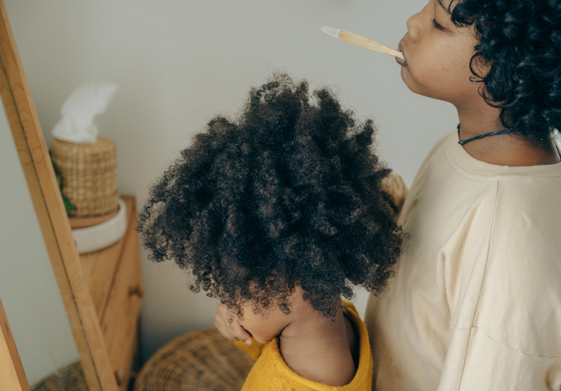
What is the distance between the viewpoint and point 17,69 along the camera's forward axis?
0.60m

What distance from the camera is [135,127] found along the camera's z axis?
3.63 ft

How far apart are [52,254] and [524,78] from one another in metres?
0.85

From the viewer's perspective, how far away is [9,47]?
1.90 feet

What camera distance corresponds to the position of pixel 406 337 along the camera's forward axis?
0.70 meters

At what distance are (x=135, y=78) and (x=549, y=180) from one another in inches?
37.9

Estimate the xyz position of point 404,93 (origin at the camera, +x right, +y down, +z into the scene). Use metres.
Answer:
(0.35, -0.29, 1.10)

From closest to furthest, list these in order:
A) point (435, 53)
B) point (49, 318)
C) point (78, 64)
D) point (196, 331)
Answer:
point (435, 53)
point (49, 318)
point (78, 64)
point (196, 331)

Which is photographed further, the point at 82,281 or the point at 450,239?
the point at 82,281

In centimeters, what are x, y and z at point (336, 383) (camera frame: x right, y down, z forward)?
(9, 30, 61)

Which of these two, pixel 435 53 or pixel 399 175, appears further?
pixel 399 175

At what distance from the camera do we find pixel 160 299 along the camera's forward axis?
1.37 m

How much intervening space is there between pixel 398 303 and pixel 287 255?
1.04ft

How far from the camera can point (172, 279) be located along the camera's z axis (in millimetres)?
1328

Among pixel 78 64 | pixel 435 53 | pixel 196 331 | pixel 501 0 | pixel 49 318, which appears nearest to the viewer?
pixel 501 0

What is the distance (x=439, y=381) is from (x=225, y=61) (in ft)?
2.90

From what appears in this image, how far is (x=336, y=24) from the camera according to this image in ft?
3.32

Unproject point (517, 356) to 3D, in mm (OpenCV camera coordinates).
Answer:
(313, 213, 512)

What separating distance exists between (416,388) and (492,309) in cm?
27

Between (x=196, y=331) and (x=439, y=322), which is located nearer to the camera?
(x=439, y=322)

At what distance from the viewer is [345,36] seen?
0.67 m

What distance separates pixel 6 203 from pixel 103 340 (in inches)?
16.3

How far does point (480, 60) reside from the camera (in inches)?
21.0
